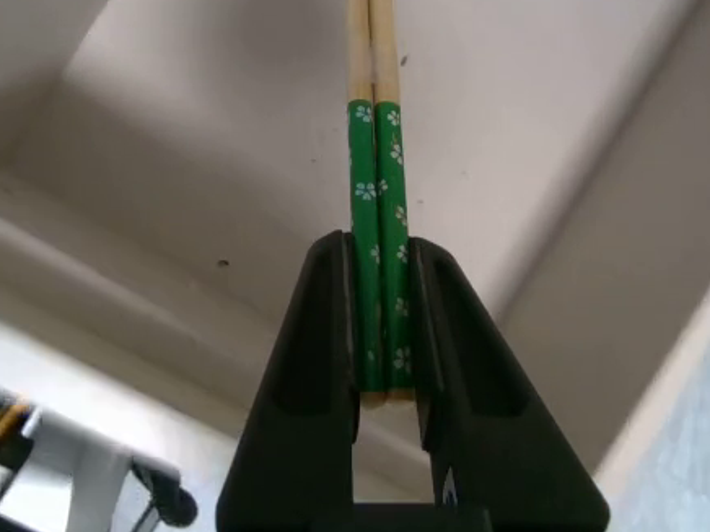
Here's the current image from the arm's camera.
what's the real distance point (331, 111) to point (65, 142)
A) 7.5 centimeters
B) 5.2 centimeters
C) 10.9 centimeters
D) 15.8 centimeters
D)
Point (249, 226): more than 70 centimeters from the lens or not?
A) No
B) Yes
A)
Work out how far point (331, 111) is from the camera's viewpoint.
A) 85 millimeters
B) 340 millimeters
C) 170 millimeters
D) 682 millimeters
B)
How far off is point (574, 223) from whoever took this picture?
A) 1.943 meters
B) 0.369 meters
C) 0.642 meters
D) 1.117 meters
B)
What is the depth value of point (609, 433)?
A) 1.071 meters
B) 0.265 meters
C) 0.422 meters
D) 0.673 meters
B)
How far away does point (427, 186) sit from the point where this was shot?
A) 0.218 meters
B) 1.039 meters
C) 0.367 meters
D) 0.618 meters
C)
